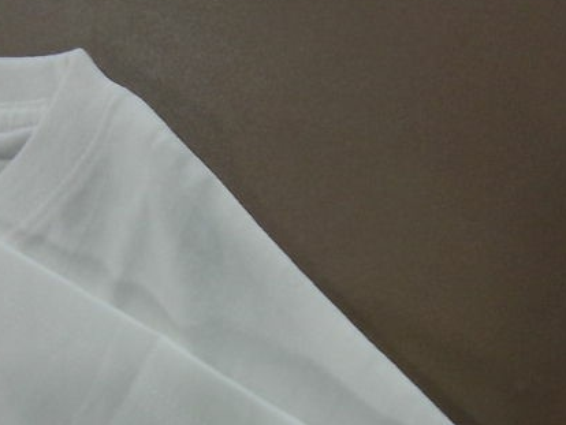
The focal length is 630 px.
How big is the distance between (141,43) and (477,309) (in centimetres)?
14.4

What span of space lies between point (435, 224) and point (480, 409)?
0.181 feet

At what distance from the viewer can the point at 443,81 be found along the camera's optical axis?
201mm

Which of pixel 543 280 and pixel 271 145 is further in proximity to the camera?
pixel 271 145

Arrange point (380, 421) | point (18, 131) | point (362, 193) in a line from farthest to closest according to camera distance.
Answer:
1. point (18, 131)
2. point (362, 193)
3. point (380, 421)

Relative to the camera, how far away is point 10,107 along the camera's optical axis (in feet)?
0.743

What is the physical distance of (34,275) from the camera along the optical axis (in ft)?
0.682

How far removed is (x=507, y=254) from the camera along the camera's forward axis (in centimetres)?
18.4

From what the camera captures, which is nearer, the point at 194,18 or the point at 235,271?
the point at 235,271

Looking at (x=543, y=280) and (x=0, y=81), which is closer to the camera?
(x=543, y=280)

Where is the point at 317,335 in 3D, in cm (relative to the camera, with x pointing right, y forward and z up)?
(1.0, 18.5, -3.6)

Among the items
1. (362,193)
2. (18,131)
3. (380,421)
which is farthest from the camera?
(18,131)

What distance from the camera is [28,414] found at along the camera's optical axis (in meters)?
0.197

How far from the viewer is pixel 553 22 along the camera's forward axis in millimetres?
199

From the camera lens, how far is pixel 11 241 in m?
0.213

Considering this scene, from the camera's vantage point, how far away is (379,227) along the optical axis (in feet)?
0.635

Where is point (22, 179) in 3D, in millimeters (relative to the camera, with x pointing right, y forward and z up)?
(-89, 218, 11)

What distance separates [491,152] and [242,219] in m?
0.079

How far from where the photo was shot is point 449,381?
0.179 m

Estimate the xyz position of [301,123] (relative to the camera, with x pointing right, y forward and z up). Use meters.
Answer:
(0.006, 0.207, 0.029)

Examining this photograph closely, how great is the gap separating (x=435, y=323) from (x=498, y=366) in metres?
0.021

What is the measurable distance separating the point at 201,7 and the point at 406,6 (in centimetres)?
7.0

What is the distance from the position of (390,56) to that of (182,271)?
0.314ft
